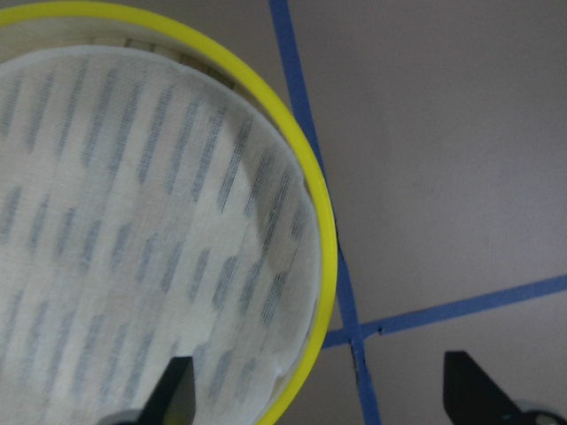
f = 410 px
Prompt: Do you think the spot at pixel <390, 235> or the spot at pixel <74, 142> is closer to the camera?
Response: The spot at pixel <74, 142>.

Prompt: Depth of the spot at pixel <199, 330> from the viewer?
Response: Approximately 0.218 metres.

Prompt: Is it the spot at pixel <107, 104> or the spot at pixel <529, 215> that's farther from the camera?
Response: The spot at pixel <529, 215>.

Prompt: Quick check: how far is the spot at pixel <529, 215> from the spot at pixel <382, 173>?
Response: Approximately 0.092 metres.

